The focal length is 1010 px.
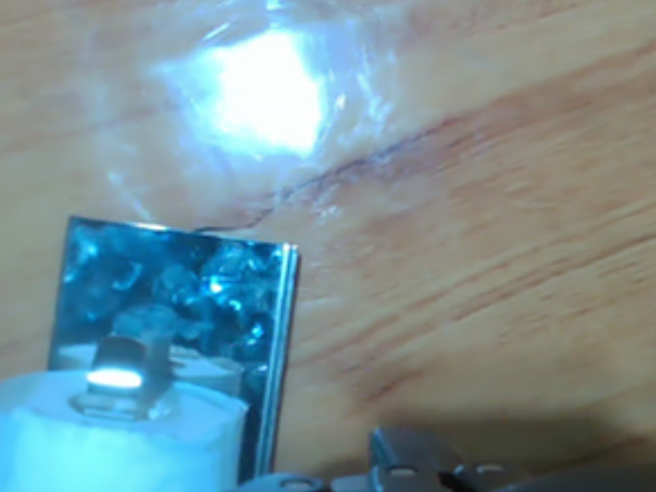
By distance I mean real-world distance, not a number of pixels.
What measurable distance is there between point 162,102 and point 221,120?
2.6cm

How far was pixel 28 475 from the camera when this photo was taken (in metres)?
0.320

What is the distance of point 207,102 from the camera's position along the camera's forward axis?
0.431 metres

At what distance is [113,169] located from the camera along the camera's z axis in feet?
1.414

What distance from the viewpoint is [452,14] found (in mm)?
431

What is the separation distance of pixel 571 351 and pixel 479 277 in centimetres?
4.9

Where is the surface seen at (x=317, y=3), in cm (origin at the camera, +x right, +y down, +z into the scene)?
(-0.4, -10.3, 43.0)

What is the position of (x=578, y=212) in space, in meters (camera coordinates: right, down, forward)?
(0.104, -0.014, 0.434)

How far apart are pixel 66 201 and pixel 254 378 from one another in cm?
11.1

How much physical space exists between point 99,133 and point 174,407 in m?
0.134

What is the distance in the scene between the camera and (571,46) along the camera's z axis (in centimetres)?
43.2

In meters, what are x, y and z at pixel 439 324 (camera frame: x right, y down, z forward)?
(0.047, 0.033, 0.434)

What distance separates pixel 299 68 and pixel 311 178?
0.047 metres

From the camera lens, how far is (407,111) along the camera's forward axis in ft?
1.417

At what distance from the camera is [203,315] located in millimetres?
428

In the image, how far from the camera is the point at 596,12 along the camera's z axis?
432 millimetres

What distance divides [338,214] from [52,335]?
0.133m

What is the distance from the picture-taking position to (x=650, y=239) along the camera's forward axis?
435 mm
